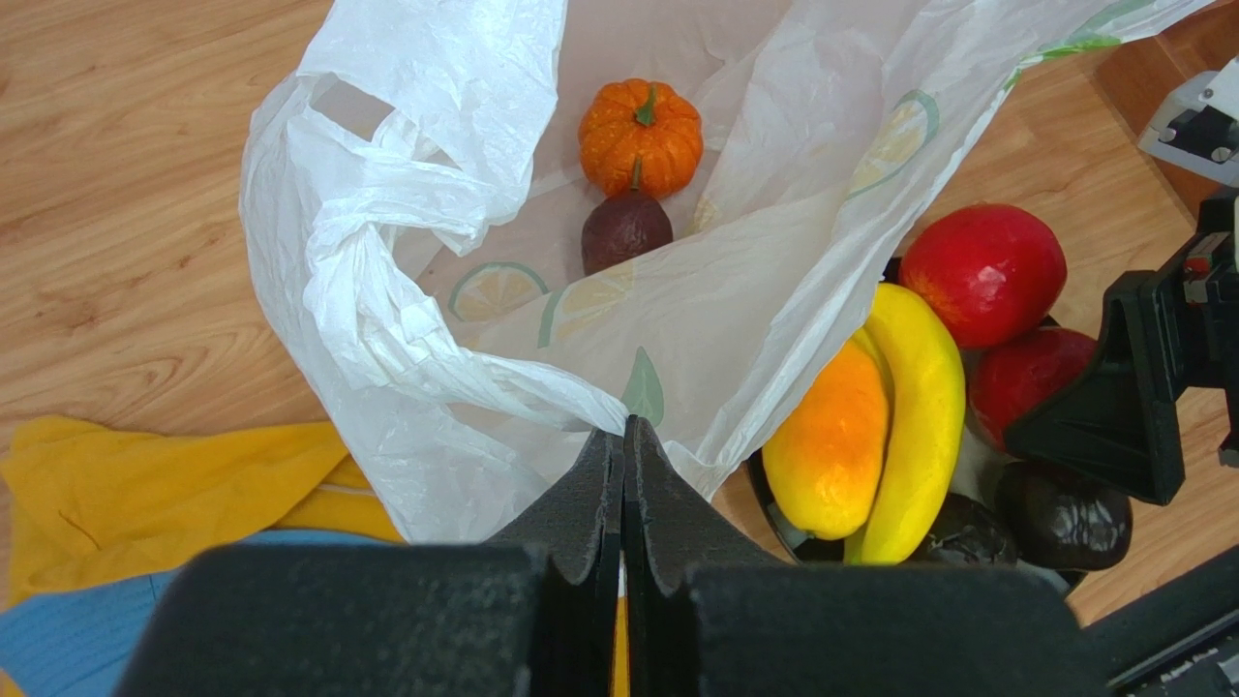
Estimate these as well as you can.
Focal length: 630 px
the ribbed orange fruit located at column 640, row 134 width, estimated: 80 millimeters
nearest to cam (the banana located at column 917, row 421|the ribbed orange fruit located at column 640, row 134): the banana
point-to-point distance the mango located at column 830, row 436–the ribbed orange fruit located at column 640, row 134: 212 millimeters
